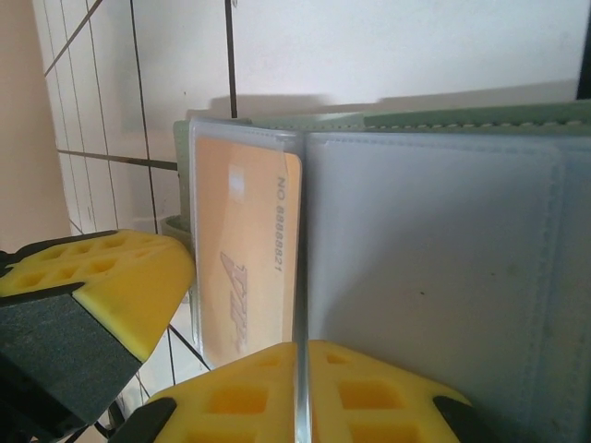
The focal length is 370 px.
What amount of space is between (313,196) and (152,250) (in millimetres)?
76

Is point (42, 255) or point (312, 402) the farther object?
point (42, 255)

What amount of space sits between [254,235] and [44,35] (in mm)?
497

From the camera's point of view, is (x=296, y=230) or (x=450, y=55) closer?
(x=450, y=55)

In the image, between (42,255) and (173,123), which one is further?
(173,123)

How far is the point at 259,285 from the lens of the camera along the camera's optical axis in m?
0.105

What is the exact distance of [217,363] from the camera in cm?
13.7

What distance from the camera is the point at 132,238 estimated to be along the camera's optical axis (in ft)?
0.485

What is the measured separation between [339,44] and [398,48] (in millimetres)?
17

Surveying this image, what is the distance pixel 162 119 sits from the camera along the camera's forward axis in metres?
0.178

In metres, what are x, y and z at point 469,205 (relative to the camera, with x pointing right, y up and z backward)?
(0.029, 0.003, -0.060)

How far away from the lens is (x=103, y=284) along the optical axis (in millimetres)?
117

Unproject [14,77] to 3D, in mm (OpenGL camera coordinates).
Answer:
(-385, 203, -495)

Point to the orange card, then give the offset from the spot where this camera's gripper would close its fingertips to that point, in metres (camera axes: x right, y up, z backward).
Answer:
(245, 268), offset (-0.017, 0.022, -0.017)

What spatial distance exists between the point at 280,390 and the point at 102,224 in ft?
1.101

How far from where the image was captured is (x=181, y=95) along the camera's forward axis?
15.7cm

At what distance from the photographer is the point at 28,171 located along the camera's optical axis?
523mm

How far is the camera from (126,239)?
148 mm
